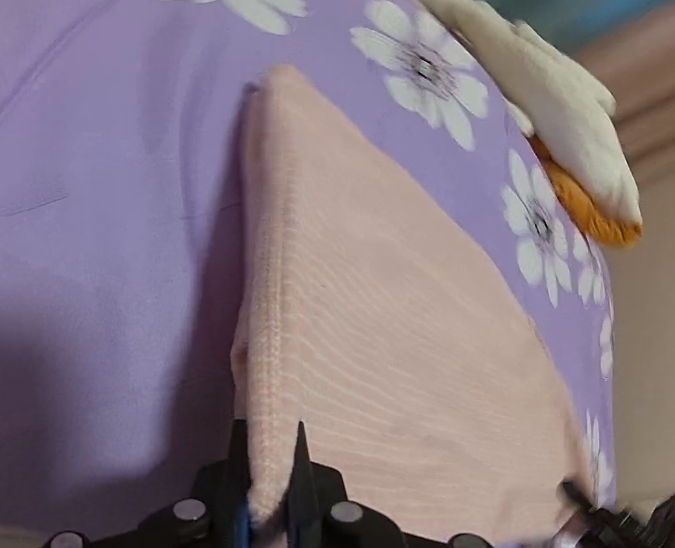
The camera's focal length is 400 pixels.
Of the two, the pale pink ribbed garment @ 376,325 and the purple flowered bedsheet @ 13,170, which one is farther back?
The pale pink ribbed garment is more distant.
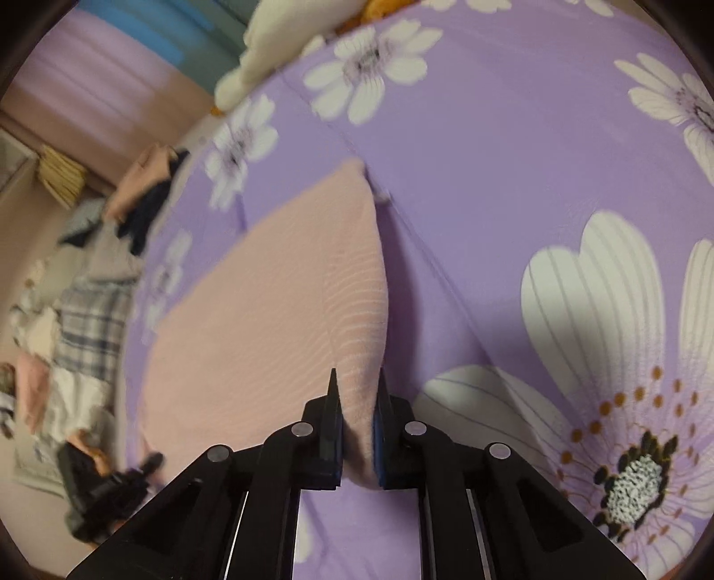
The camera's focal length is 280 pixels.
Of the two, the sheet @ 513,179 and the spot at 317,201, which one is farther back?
The spot at 317,201 is more distant.
